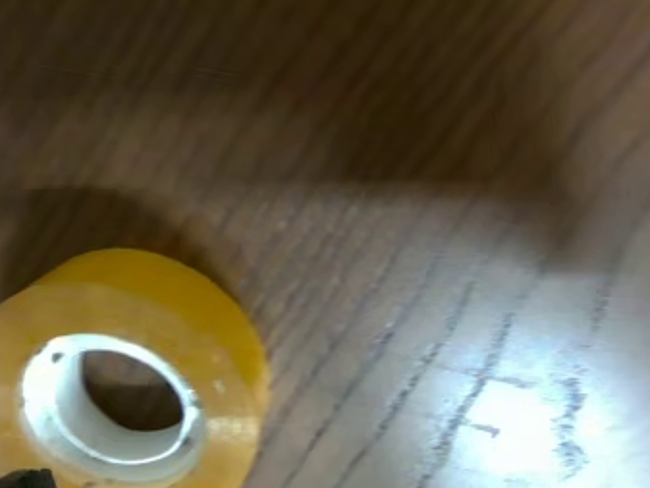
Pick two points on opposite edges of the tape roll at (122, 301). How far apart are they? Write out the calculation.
Real span ≈ 5.4 cm
Opposite edges: (1, 305), (245, 475)
Apparent span = √((245 − 1)² + (475 − 305)²) = 297 px
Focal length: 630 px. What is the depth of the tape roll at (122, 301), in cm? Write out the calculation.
Depth = focal length × real span ÷ apparent span = 630 × 5.4 ÷ 297 = 11.5 cm
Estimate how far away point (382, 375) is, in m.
0.13
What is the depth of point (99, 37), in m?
0.11
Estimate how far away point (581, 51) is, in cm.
10.9
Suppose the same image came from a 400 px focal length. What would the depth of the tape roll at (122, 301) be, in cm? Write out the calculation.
Depth = focal length × real span ÷ apparent span = 400 × 5.4 ÷ 297 = 7.3 cm
